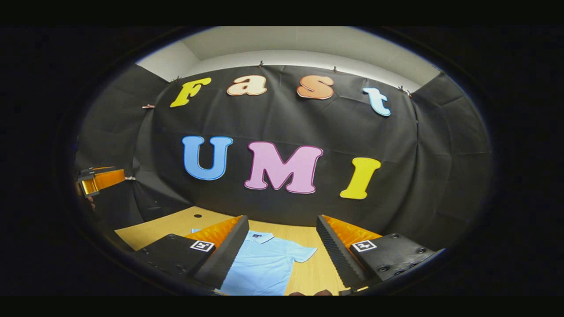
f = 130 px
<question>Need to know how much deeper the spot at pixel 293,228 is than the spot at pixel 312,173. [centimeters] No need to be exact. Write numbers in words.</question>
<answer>sixteen centimetres</answer>
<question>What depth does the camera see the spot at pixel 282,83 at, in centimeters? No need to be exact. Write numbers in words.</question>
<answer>fifty-five centimetres</answer>
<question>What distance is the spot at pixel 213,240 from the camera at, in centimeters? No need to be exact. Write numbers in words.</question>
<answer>eight centimetres</answer>
